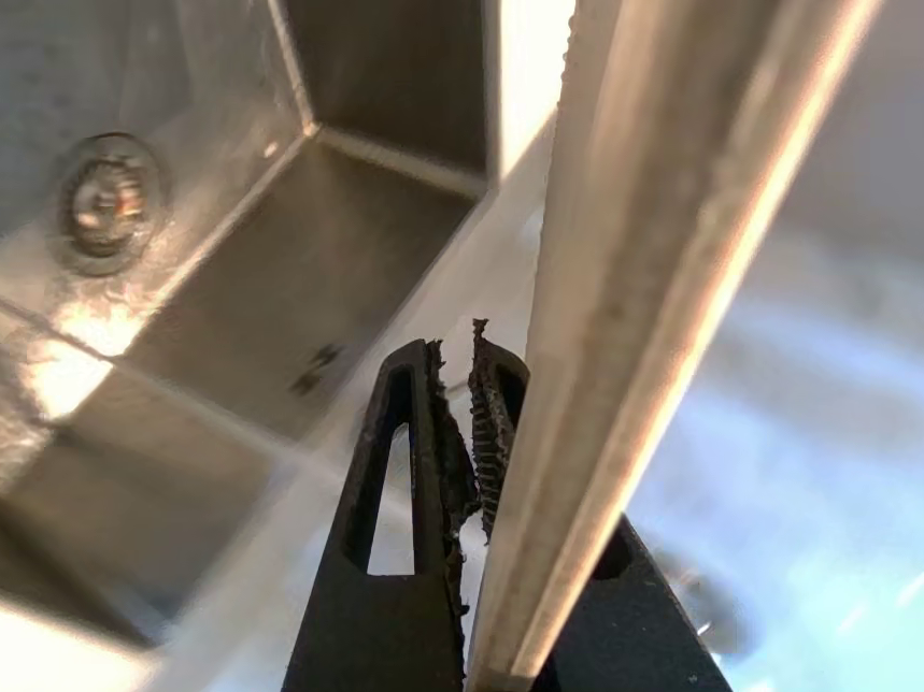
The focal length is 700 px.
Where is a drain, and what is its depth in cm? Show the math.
Pixel: (109, 211)
Edges: (106, 274), (114, 134)
Span in the image = sqrt((114 - 106)^2 + (274 - 134)^2) = 140 px
True span ≈ 11.1 cm
Depth = focal length * true span / span in the image = 700 * 11.1 / 140 = 55.5 cm
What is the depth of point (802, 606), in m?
0.550
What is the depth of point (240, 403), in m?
0.589
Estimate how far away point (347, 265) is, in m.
0.647
